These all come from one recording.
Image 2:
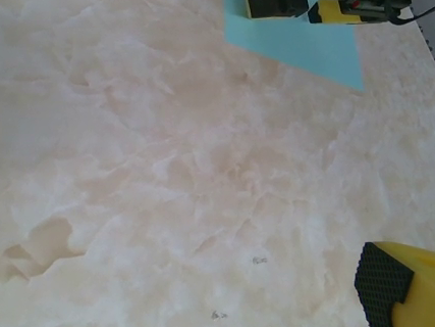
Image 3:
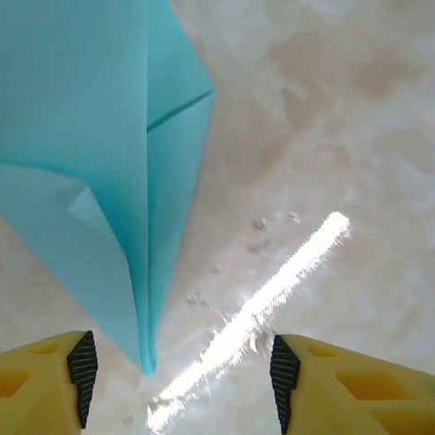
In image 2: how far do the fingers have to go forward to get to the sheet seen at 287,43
About 32.9 centimetres

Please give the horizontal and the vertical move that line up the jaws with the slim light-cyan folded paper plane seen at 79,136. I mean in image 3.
Left: 4.3 centimetres, up: 3.9 centimetres

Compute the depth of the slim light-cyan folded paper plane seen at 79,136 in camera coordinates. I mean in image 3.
About 14.7 centimetres

